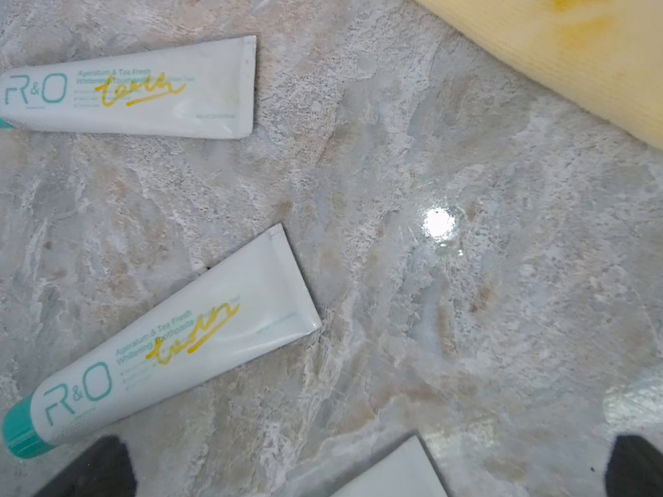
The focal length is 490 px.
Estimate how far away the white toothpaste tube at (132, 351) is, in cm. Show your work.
Physical span ≈ 15.0 cm
Opposite edges: (16, 404), (301, 276)
Span in pixels = sqrt((301 - 16)^2 + (404 - 276)^2) = 312 px
Depth = focal length * physical span / span in pixels = 490 * 15.0 / 312 = 23.6 cm
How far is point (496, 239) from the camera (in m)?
0.213
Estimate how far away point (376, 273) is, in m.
0.226
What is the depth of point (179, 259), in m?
0.254
